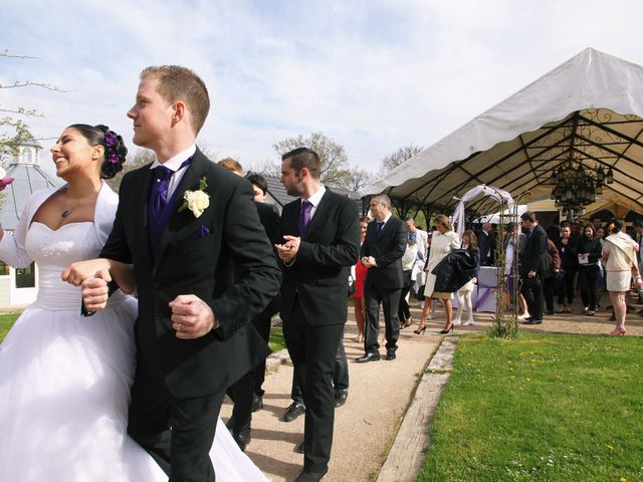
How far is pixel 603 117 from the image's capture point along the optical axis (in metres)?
11.3

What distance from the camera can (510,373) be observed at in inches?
227

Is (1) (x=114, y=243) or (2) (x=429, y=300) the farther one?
(2) (x=429, y=300)

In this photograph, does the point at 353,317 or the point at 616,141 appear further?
the point at 616,141

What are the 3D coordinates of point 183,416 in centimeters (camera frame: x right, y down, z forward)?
(-54, 68, 196)

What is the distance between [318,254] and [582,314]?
33.5 ft

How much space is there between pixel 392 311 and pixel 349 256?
3303 millimetres

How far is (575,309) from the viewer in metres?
12.6

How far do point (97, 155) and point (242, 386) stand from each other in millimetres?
1956

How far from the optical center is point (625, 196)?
18.4 metres

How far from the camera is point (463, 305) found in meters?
10.2

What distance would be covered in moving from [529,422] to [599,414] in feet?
2.28

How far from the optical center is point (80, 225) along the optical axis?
267 cm

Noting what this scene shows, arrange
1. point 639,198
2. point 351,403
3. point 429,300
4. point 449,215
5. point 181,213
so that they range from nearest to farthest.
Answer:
point 181,213 → point 351,403 → point 429,300 → point 639,198 → point 449,215

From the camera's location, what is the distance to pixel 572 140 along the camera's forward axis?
13922 millimetres

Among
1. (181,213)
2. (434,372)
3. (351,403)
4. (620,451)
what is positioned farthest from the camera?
(434,372)

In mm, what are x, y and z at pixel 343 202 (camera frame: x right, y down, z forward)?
(161, -288, 3742)

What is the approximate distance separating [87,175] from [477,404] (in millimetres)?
3731

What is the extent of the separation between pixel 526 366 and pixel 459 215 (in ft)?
21.5

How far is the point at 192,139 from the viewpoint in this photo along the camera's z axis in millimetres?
2127

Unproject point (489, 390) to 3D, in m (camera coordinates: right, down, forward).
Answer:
(1.68, 1.49, 5.02)

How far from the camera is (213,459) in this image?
2592 mm

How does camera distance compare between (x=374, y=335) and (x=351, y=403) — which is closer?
(x=351, y=403)
